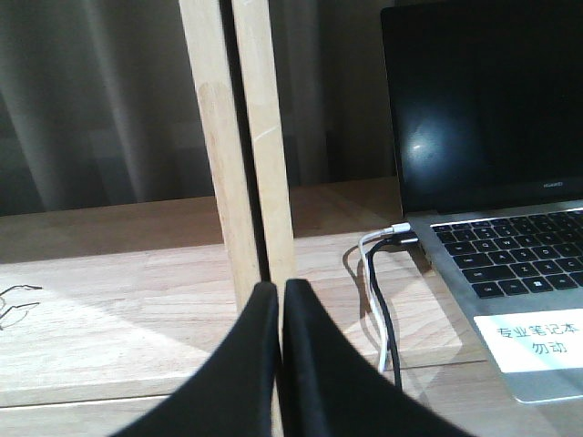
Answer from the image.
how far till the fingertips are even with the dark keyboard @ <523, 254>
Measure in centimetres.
23.6

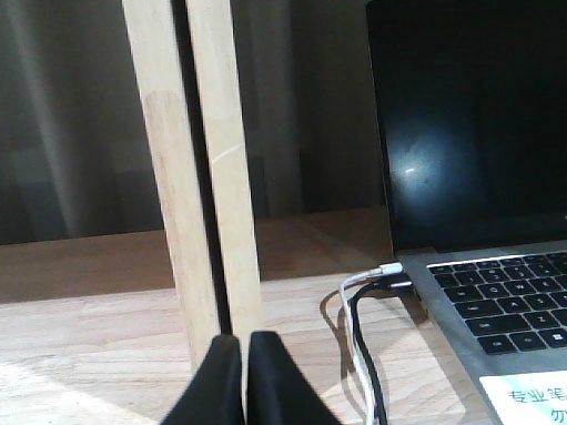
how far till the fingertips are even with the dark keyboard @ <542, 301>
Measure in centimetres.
23.6

